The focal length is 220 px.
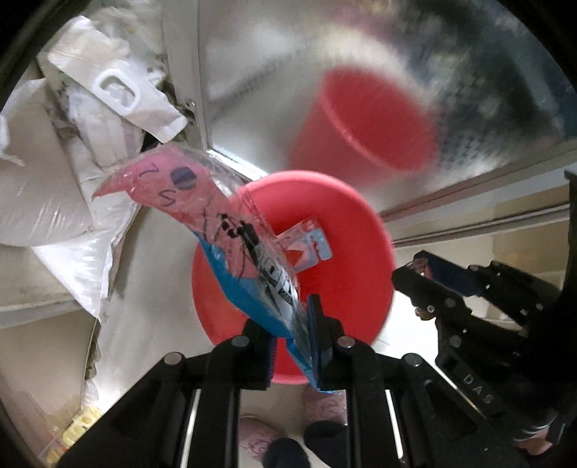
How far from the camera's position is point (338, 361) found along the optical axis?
0.242 feet

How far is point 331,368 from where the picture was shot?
2.78 inches

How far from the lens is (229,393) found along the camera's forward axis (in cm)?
5.3

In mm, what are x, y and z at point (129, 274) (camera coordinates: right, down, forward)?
(-278, 55, 306)

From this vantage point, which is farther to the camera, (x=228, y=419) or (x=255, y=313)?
(x=255, y=313)

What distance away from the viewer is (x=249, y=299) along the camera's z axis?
7.7 cm

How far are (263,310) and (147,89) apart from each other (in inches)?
12.25

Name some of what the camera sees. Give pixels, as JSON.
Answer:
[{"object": "white handled bag", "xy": [115, 90]}, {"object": "round red plastic bucket", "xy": [346, 223]}, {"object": "shiny metal panel", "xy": [289, 72]}, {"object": "crinkled pink-and-blue plastic wrapper", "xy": [231, 234]}]

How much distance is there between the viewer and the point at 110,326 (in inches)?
11.13

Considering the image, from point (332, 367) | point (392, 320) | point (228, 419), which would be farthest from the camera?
point (392, 320)

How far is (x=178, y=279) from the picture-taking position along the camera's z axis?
0.328 metres

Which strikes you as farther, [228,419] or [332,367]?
[332,367]

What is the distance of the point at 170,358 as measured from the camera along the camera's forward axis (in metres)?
0.065

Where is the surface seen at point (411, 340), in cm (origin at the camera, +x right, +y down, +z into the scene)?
(27.6, 22.1, 41.4)

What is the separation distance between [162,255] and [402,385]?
0.367m

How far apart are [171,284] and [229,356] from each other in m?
0.311

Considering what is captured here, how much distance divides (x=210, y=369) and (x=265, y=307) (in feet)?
0.102

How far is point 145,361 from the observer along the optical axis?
29.6cm
